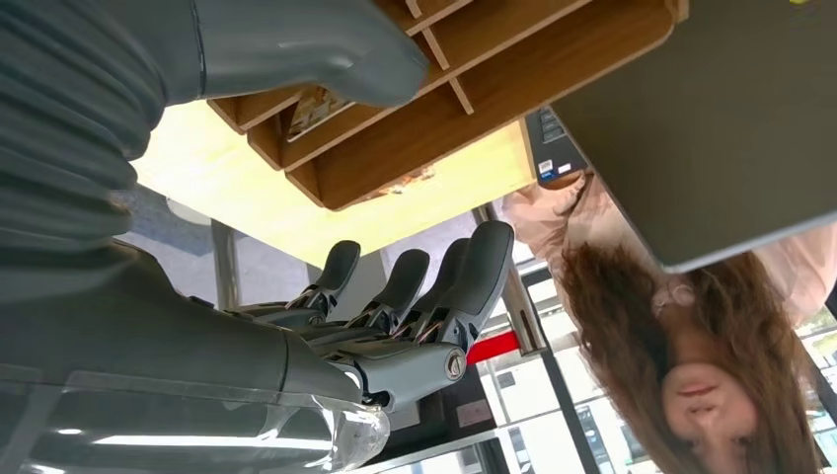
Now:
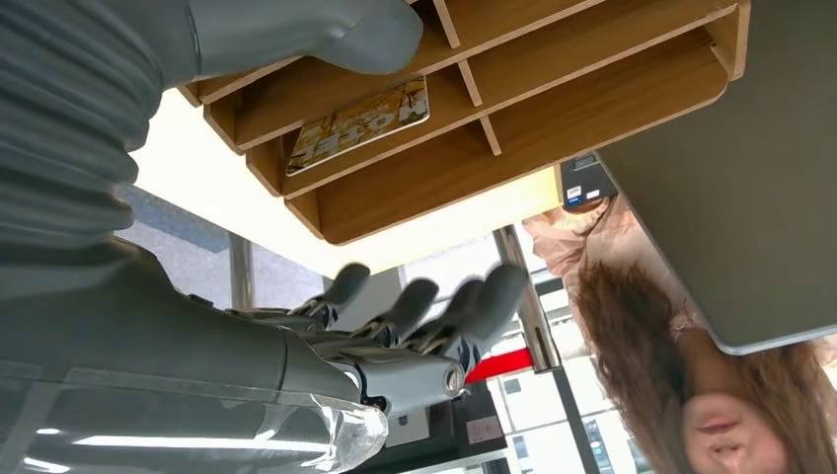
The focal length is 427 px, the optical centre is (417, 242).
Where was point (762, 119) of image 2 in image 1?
[703, 64]
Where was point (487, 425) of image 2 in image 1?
[476, 408]
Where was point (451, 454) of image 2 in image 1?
[442, 438]
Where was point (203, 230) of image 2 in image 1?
[187, 234]
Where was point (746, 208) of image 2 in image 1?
[689, 142]
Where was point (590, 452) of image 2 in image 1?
[585, 440]
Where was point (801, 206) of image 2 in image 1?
[737, 136]
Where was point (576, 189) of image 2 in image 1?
[548, 163]
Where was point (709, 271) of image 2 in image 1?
[655, 199]
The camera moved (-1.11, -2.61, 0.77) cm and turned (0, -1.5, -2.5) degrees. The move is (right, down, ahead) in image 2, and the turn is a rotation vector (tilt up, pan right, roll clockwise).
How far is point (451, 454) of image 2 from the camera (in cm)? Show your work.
Match in image 1: (442, 438)
Lens distortion: small
Corrected for the turn = (442, 438) rotated by (0, 1.5, 2.5) degrees = (445, 439)
Shift in y = 439 - 454 = -15 px
Pixels from centre = 439 - 242 = 197 px
Depth = (focal length * move down - pixels from centre * move ahead) / shift = (427 * (-2.61) - 197 * 0.77) / (-15) = (-1114.47 - 151.69) / (-15) = -1266.16 / (-15) = 84.4 cm
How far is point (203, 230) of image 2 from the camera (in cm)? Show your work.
Match in image 1: (187, 234)
Lens distortion: small
Corrected for the turn = (187, 234) rotated by (0, 1.5, 2.5) degrees = (202, 224)
Shift in y = 224 - 230 = -6 px, too small to triangulate
Estimated depth: about 169.3 cm
